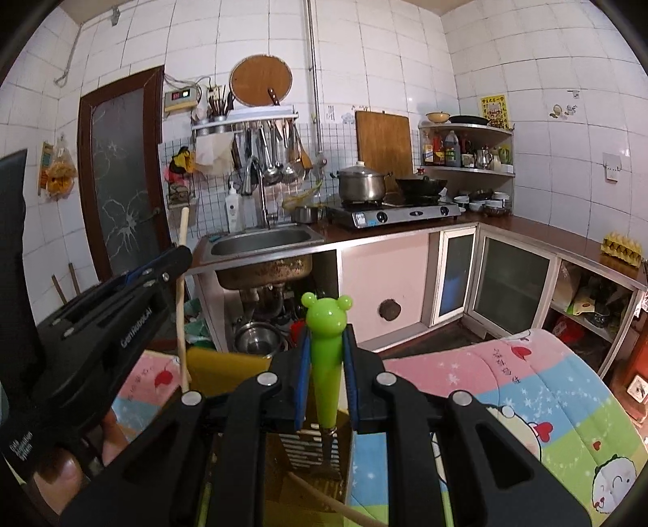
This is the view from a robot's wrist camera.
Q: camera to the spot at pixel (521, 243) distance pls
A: about 100.2 centimetres
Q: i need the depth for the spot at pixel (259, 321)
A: about 123.1 centimetres
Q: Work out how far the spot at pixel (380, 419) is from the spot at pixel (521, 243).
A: about 138.3 centimetres
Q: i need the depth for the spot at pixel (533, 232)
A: about 102.1 centimetres
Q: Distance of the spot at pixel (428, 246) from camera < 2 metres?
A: yes
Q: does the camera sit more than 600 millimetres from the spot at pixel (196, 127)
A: yes
